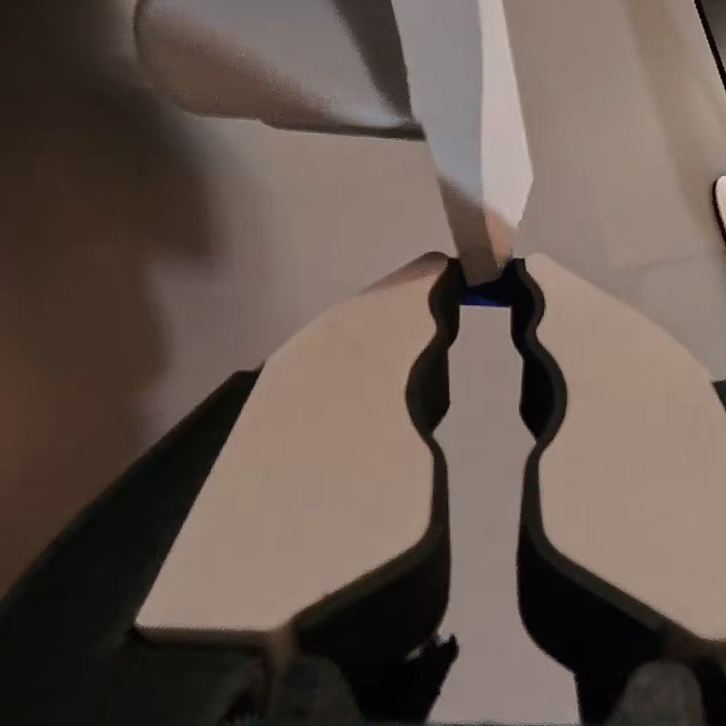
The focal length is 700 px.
how far pixel <317, 599> from pixel <382, 445>
Give it in inches.
I'd say 0.8 inches.
how far pixel <404, 79> from pixel <621, 441>
Give it in inches.
I'd say 2.5 inches.
how far pixel <81, 283> from pixel <714, 641>
Give it in inches.
I'd say 5.7 inches.
pixel <404, 79> vs pixel <714, 641>, which is further away
Probably pixel <404, 79>.
